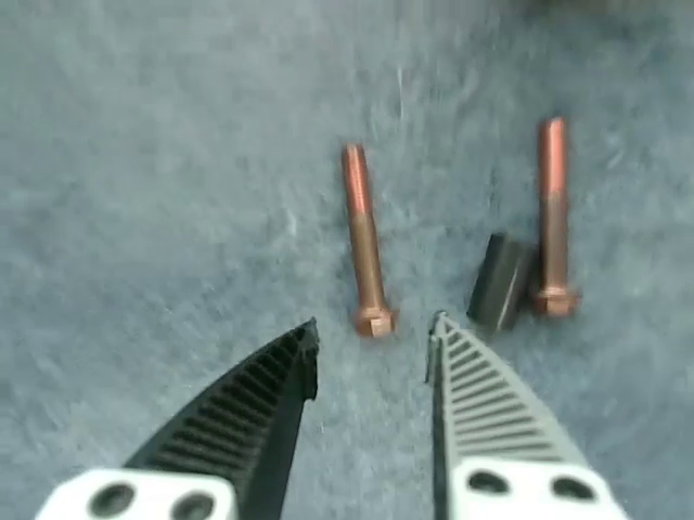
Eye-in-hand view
Point x=550, y=65 and point x=470, y=398 differ in depth, and the closer of them is point x=470, y=398.
The distance from the camera to point x=300, y=485 comes out to 20 cm.
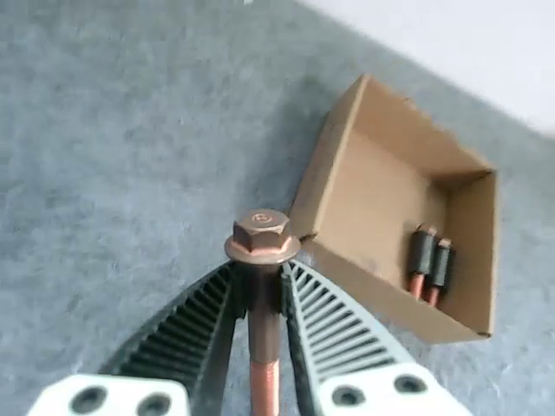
Point x=359, y=387 and point x=68, y=162 differ in depth, and the closer of them is point x=359, y=387.
The distance from the camera to point x=523, y=139 comes out to 49 cm.
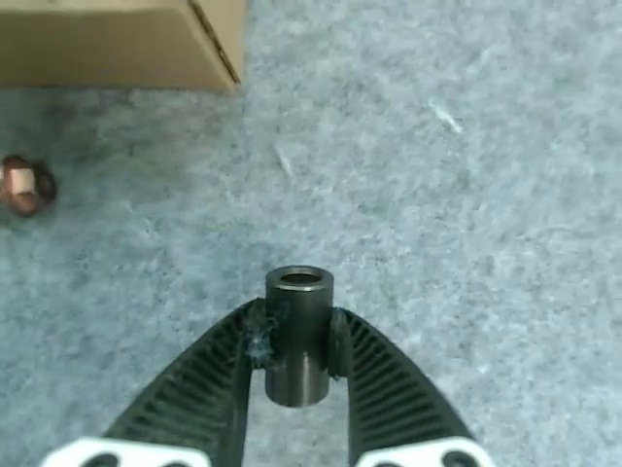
The distance from the camera to point x=317, y=22 comes out to 15 cm.
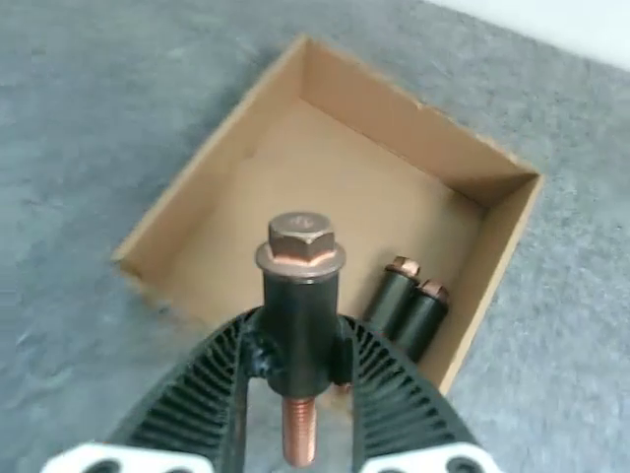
The distance from the camera to point x=23, y=190 comes out to 24 cm.
